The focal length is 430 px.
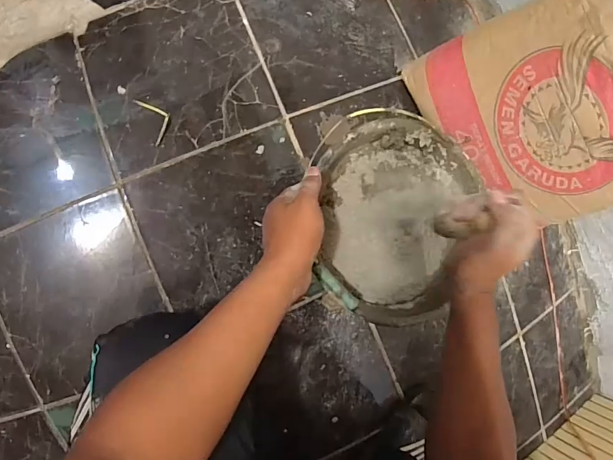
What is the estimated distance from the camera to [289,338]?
29.07 inches

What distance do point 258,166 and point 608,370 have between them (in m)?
1.06

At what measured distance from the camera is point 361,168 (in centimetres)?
59.7

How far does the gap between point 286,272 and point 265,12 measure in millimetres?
543

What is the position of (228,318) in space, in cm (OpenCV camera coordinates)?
(-6.9, 8.1, 37.8)

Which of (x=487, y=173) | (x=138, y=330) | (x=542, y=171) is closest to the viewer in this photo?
(x=138, y=330)

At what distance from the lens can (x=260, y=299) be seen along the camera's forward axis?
0.39 meters

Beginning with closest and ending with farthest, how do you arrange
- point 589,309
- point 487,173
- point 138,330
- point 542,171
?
1. point 138,330
2. point 542,171
3. point 487,173
4. point 589,309

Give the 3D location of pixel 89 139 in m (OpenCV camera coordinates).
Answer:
(-0.370, -0.145, 0.654)

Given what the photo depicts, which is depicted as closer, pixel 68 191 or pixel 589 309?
pixel 68 191

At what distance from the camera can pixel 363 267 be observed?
608 millimetres

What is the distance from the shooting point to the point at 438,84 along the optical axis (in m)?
0.69

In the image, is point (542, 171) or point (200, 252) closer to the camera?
point (542, 171)

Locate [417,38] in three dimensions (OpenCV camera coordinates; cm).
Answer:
(23.4, -39.0, 80.9)

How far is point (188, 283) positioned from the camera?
0.69 meters

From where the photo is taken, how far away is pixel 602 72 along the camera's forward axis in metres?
0.45

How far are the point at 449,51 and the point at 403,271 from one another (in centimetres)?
37.9

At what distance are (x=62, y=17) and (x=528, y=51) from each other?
797 mm

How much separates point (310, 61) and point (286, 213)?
0.42 meters

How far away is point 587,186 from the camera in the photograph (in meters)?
0.56

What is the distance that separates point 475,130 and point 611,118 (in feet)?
0.77

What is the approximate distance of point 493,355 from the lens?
0.41m

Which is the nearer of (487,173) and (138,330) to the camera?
(138,330)
